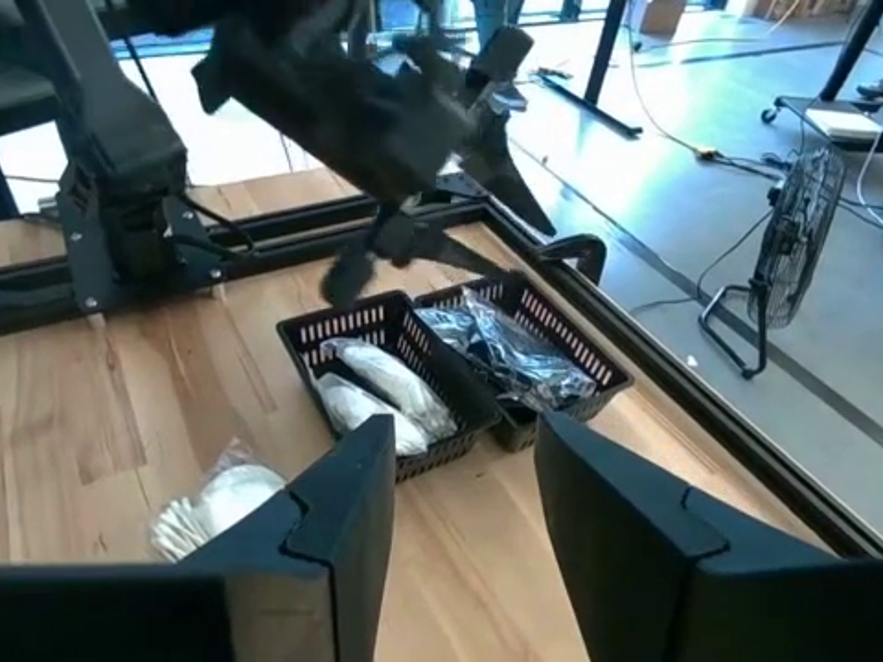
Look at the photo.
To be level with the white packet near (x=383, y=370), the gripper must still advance 287 mm.
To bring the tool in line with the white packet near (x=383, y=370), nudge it left.
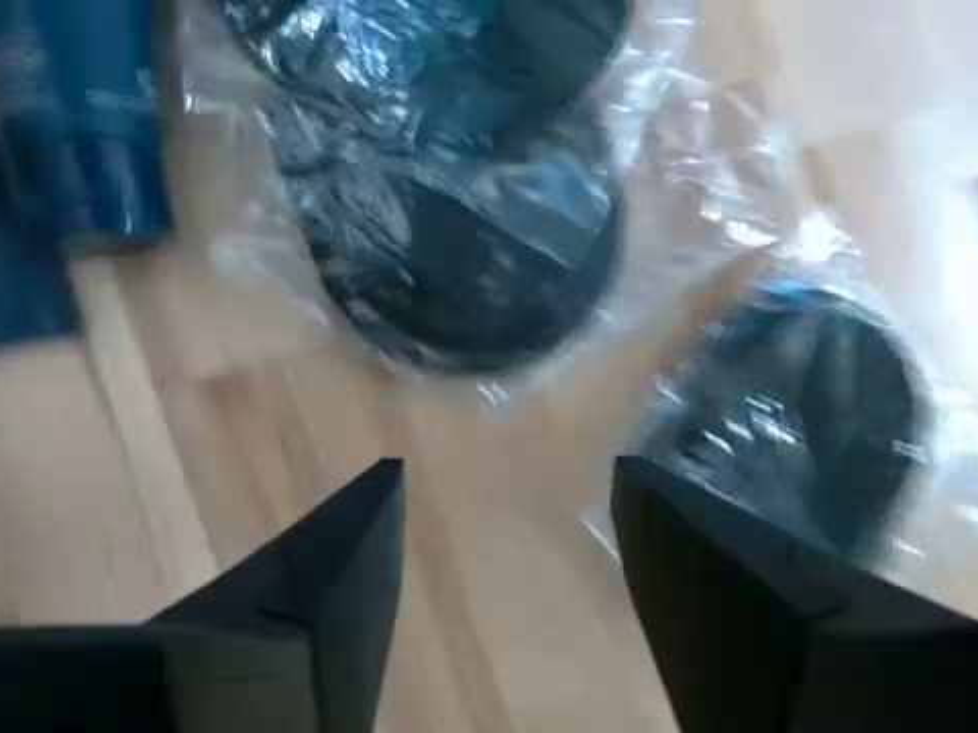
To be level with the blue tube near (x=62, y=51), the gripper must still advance 44 mm.
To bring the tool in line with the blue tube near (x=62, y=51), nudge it left.
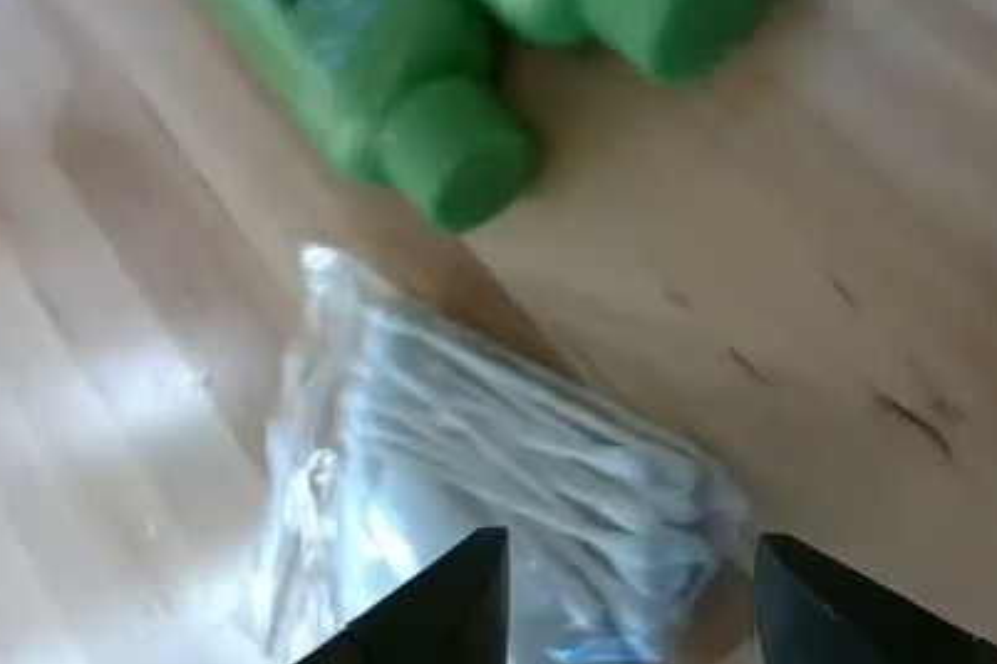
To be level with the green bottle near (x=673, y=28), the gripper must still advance 20 mm.
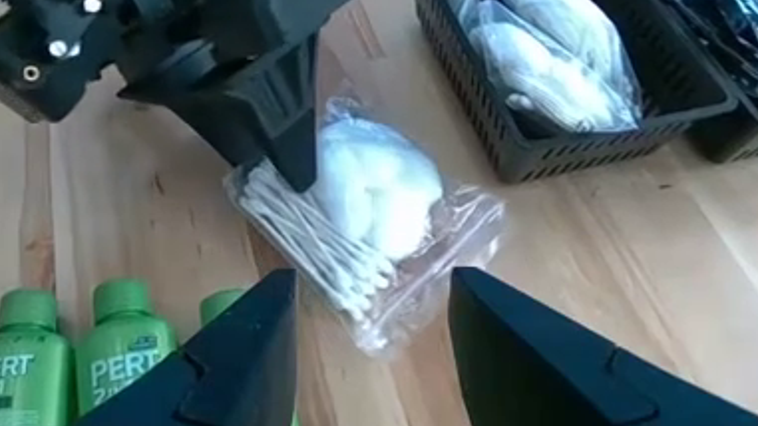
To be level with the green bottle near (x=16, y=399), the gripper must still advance 92 mm.
